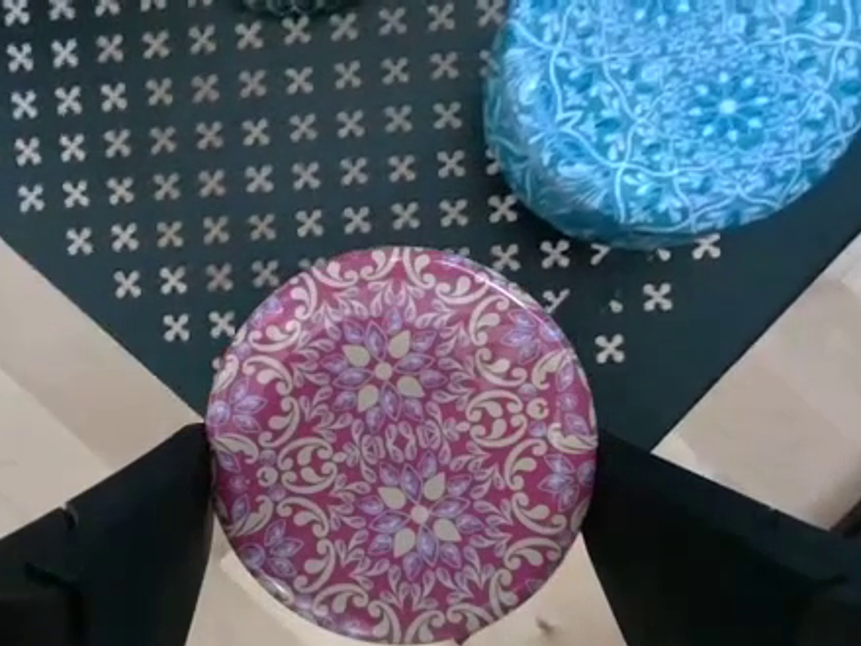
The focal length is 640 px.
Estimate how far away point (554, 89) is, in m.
0.108
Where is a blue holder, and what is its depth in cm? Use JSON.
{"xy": [679, 98], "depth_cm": 10.7}
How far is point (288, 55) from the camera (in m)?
0.150
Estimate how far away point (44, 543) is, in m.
0.065
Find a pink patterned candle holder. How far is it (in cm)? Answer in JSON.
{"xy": [400, 470], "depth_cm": 9.8}
